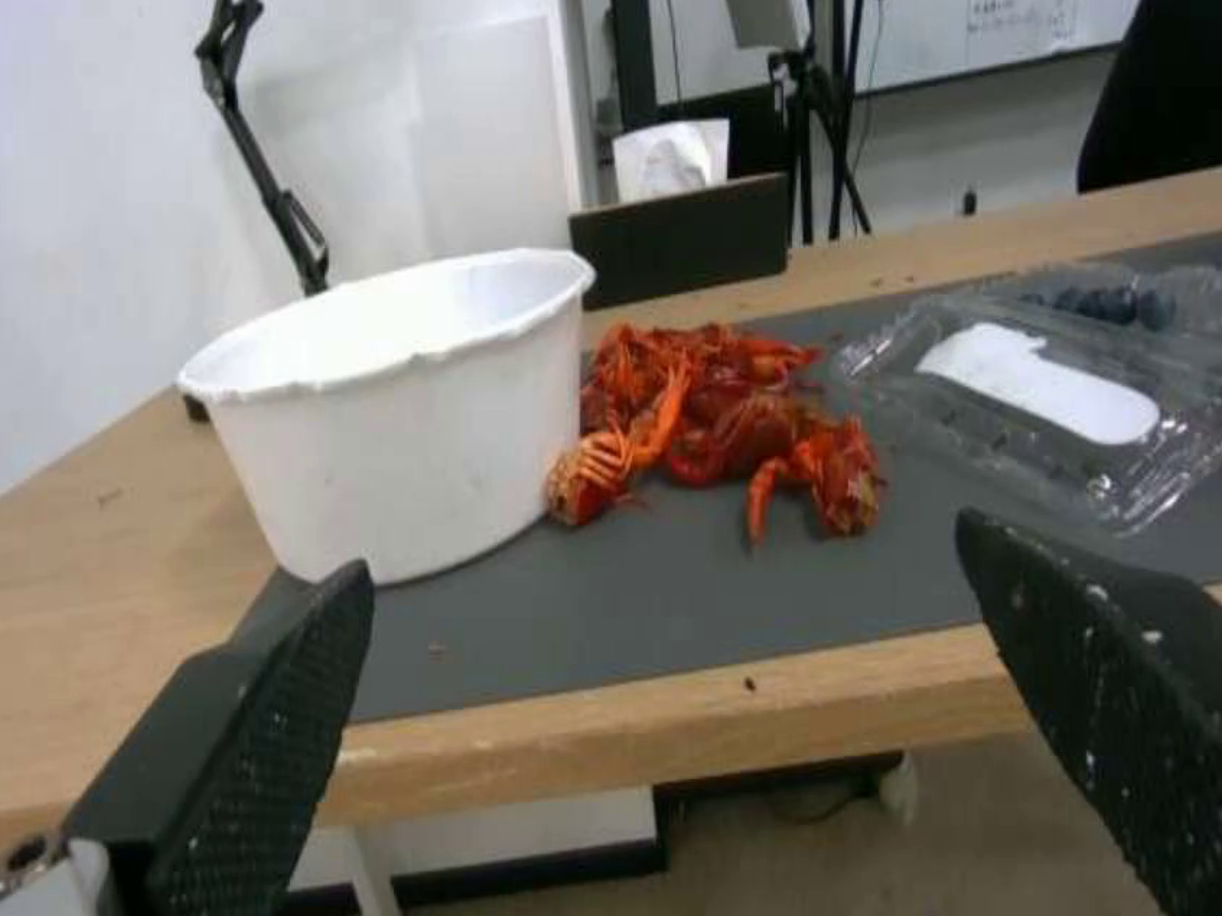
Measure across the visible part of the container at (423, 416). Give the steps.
Physical size: about 18.0 cm
Edges: (240, 480), (579, 362)
Size in the image = sqrt((579 - 240)^2 + (480 - 362)^2) = 359 px
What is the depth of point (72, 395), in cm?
91.1
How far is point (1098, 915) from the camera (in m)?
1.021
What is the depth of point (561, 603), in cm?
32.7
